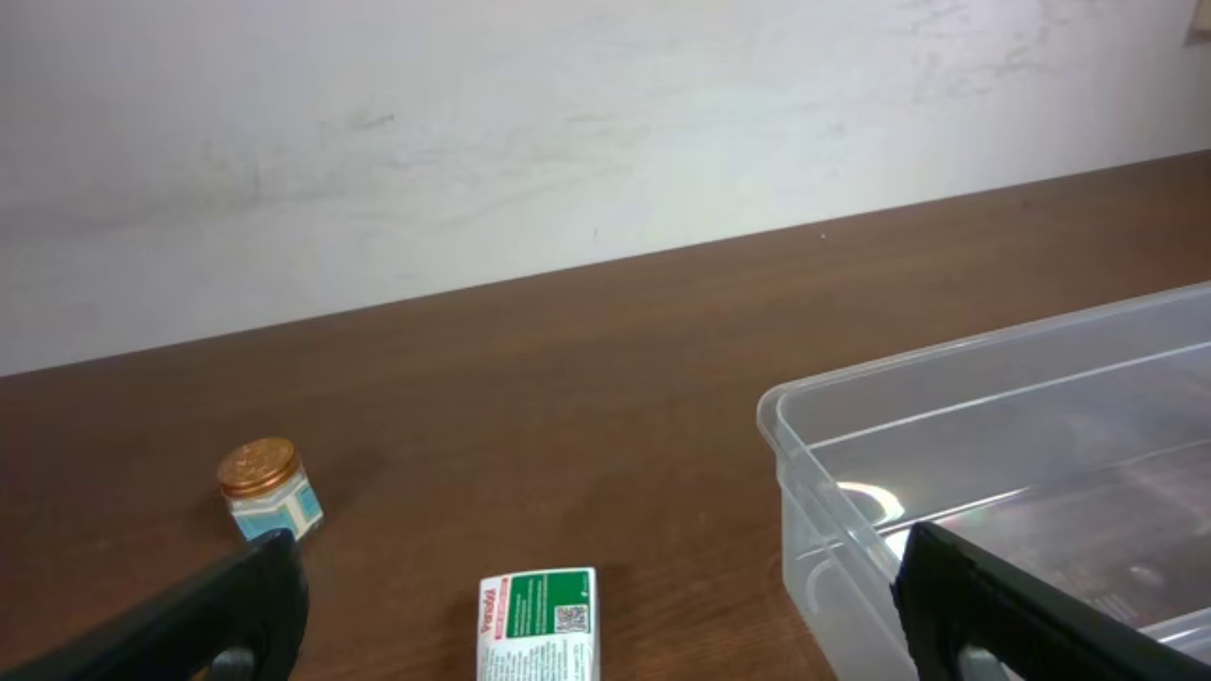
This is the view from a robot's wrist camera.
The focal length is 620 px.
What's the depth to the container at (262, 475)? In centimeters, please. Roughly is fine. Spell it out.
Thirty-two centimetres
Is the green label at (549, 594)'s width under 6.6 centimetres?
Yes
The container at (262, 475) to the green label at (549, 594), how far? In centimeters, please. Roughly is fine. Spell it out.
Seventeen centimetres
